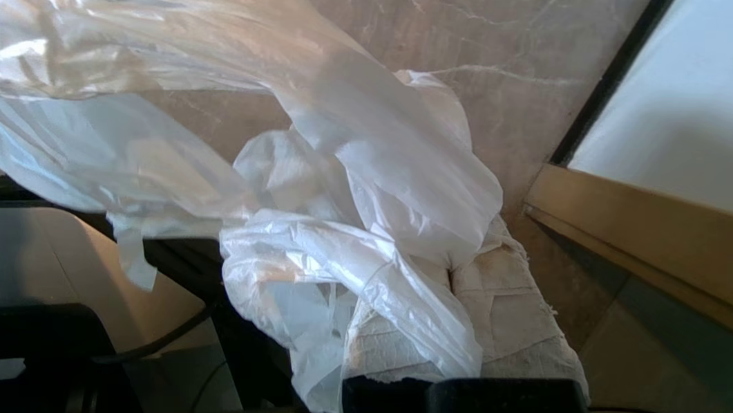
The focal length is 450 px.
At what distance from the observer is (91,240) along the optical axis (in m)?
0.412

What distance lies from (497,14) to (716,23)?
28.3 cm

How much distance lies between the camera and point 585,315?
0.807 meters

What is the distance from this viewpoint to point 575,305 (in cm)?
79.5

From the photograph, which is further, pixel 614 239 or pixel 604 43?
pixel 604 43

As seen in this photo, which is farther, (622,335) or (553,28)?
(622,335)

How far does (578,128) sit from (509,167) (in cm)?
13.0

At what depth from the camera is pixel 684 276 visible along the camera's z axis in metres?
0.381

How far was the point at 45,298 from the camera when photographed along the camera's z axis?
42.0 cm

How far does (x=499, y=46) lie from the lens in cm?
66.0

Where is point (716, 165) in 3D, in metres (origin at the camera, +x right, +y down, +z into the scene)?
(0.351, -0.041, 0.421)

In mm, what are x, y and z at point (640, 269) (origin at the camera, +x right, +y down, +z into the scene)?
(279, 64, 437)

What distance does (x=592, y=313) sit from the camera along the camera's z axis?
80.9 centimetres

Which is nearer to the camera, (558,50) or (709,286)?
(709,286)

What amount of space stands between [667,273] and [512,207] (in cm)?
33.2

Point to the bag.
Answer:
(340, 169)

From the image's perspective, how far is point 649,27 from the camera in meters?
0.656

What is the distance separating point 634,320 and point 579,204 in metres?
0.379
